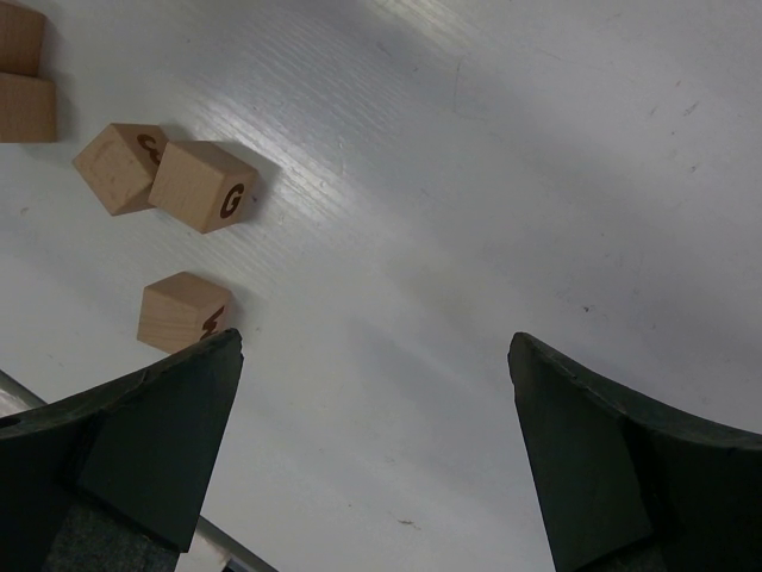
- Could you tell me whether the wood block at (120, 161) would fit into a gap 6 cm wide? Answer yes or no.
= yes
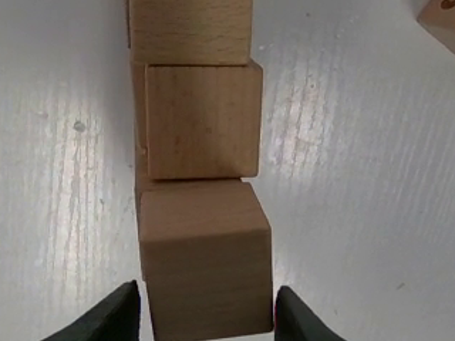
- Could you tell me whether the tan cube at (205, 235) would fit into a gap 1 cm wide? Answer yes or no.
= no
